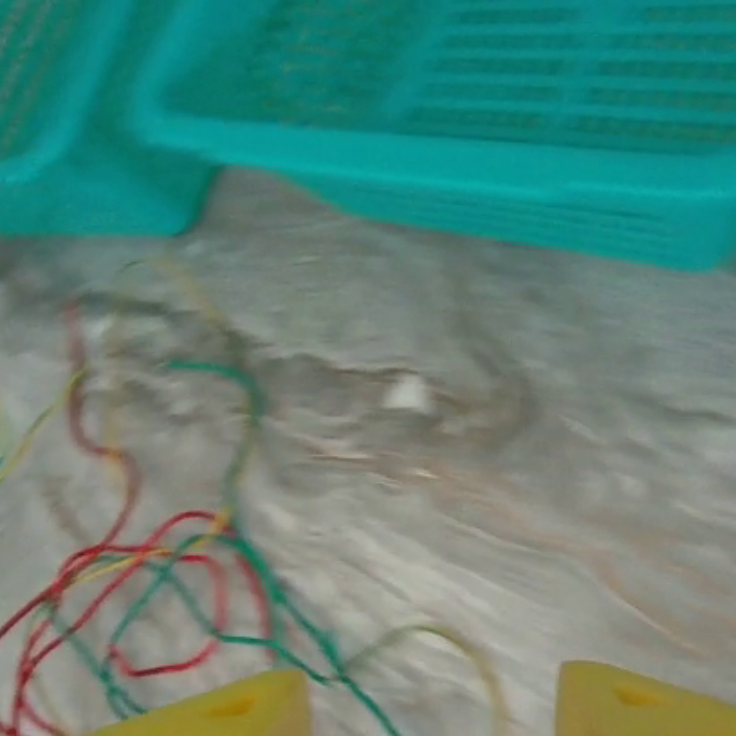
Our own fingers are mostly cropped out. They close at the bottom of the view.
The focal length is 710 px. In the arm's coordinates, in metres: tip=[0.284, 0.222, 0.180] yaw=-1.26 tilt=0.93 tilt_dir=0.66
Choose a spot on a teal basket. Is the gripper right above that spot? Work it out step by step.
Teal basket: pixel (610, 127)
Spot straight below the gripper: (644, 721)
Gap right in the picture: about 0.020 m, ignoring height (the point only appears left of the landing spot because of the viewpoint)
Gap up in the picture: about 0.240 m
Picture right, in the arm's axes = (cos(yaw), sin(yaw)) = (cos(-1.26), sin(-1.26)) = (0.306, -0.952)
Picture up, in the arm's axes = (-sin(yaw), cos(yaw)) = (0.952, 0.306)
Move = gap right * picture right + gap up * picture up = 0.020 * (0.306, -0.952) + 0.240 * (0.952, 0.306) = (0.235, 0.054) m
Goal = tip + move = (0.284, 0.222) + (0.235, 0.054) = (0.519, 0.276) m
Length of the move = sqrt(0.235^2 + 0.054^2) = 0.241 m
Lined up (within 0.02 m)? 0.241 >= 0.02, so no
